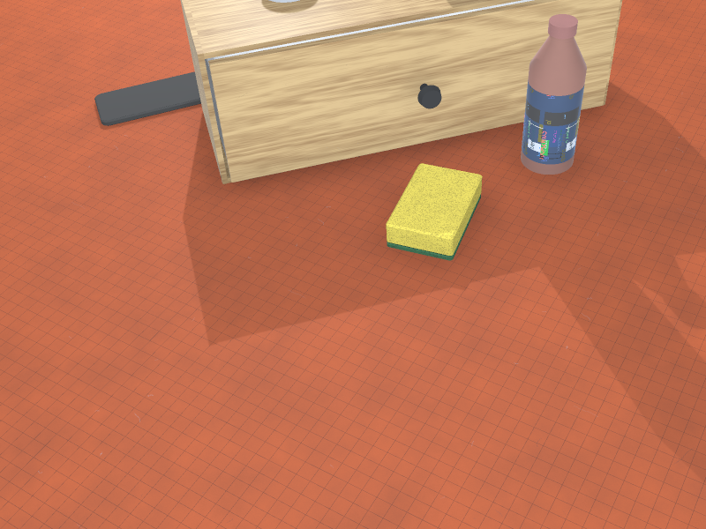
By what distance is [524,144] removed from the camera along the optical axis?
1031 millimetres

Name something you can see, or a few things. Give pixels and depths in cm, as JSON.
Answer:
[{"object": "phone", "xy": [147, 99], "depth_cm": 118.5}, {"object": "bottle", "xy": [553, 100], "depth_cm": 96.4}, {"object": "sponge", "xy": [434, 212], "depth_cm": 94.4}]

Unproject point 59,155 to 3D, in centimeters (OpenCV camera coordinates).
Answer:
(-37.1, -13.8, 111.5)

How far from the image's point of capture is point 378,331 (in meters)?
0.868

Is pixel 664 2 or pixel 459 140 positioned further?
pixel 664 2

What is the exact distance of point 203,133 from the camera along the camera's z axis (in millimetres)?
1133

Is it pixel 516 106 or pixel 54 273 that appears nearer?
pixel 54 273

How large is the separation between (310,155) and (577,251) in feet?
1.082

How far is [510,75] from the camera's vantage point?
104.6cm

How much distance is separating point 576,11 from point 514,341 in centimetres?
41.2

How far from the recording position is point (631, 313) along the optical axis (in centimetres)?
86.7

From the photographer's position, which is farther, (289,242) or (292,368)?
(289,242)

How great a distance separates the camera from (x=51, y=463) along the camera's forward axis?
77.5cm

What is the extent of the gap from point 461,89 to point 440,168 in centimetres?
11.1

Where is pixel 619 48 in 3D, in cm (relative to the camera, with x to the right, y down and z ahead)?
(37.0, -30.0, 122.9)

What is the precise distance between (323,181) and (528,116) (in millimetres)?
248

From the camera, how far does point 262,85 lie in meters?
0.966

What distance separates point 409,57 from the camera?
993 millimetres
